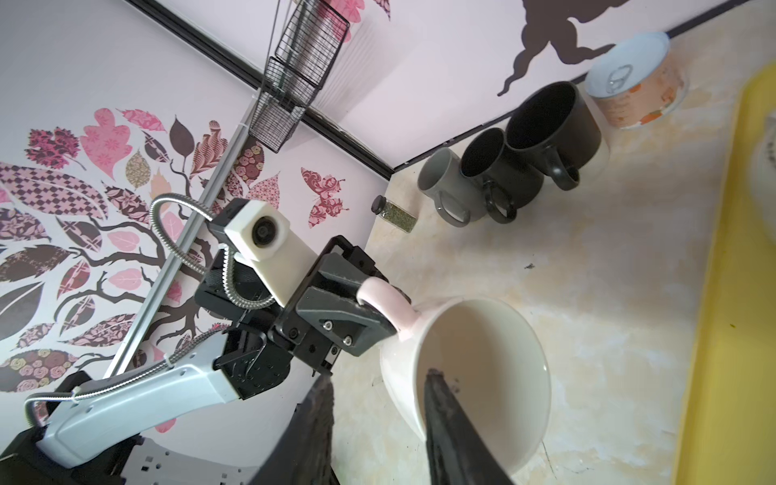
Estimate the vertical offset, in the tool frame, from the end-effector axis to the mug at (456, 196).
down: 6.5 centimetres
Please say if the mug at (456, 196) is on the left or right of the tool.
right
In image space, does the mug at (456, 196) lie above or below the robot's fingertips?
above
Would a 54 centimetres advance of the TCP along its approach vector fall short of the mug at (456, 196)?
nope
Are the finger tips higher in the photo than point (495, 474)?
yep
